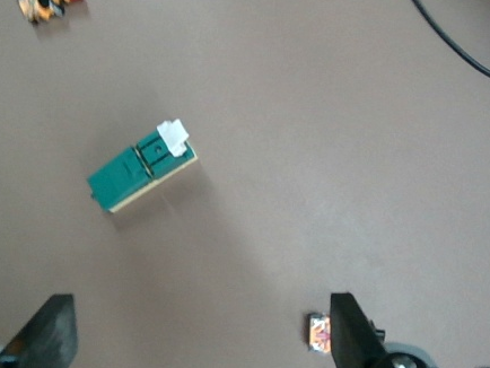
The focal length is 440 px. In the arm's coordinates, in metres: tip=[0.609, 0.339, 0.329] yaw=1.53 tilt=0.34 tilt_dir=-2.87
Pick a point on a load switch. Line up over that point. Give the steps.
Load switch: pixel (142, 172)
Spot straight below the gripper: (251, 262)
Gap right in the picture ≈ -0.115 m
Gap up in the picture ≈ 0.099 m
Picture right, in the arm's axes = (cos(yaw), sin(yaw)) = (cos(1.53), sin(1.53)) = (0.041, 0.999)
Picture up, in the arm's axes = (-sin(yaw), cos(yaw)) = (-0.999, 0.041)
Move = gap right × picture right + gap up × picture up = -0.115 × (0.041, 0.999) + 0.099 × (-0.999, 0.041) = (-0.104, -0.111) m
Goal = tip + move = (0.609, 0.339) + (-0.104, -0.111) = (0.505, 0.228) m
Distance to move = √((-0.104)² + (-0.111)²) = 0.152 m
Lined up already (within 0.02 m)? 0.152 ≥ 0.02, so no
